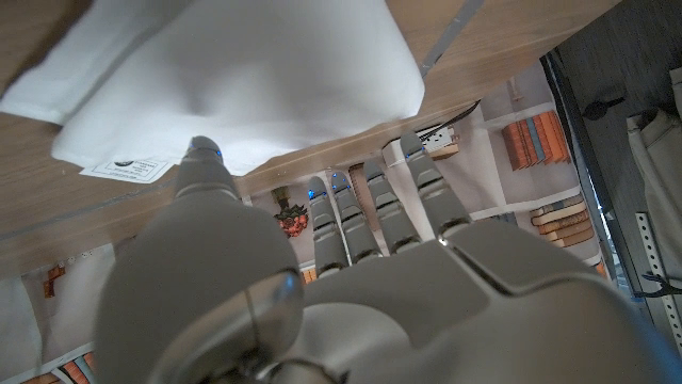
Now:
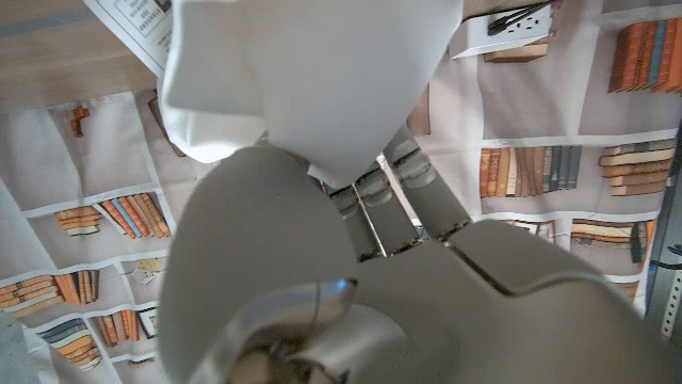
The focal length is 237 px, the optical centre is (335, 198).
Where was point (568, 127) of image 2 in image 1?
[497, 200]
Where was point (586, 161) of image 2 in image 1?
[522, 224]
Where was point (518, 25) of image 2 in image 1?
[428, 139]
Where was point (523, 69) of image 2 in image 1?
[447, 163]
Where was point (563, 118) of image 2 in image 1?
[490, 194]
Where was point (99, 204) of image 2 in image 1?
[59, 368]
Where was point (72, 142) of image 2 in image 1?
[42, 304]
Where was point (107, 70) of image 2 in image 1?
[90, 235]
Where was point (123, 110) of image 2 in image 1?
[100, 261]
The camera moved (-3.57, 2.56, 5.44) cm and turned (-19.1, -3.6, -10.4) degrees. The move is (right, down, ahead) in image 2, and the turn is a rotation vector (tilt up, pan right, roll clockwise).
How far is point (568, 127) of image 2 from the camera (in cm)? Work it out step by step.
Match in image 1: (497, 200)
Lens distortion: small
Without the rotation = (497, 200) rotated by (19.1, 3.6, 10.4) degrees = (530, 151)
Shift in x = 530 - 568 = -38 px
Pixels from centre = 530 - 335 = 195 px
Depth = (focal length * move right - pixels from centre * move ahead) / shift = (237 * (-3.57) - 195 * 5.44) / (-38) = (-846.09 - 1060.8) / (-38) = -1906.89 / (-38) = 50.2 cm
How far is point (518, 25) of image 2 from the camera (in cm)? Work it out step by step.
Match in image 1: (428, 139)
Lens distortion: small, but non-square pixels can throw off triangulation
Depth ≈ 39.9 cm
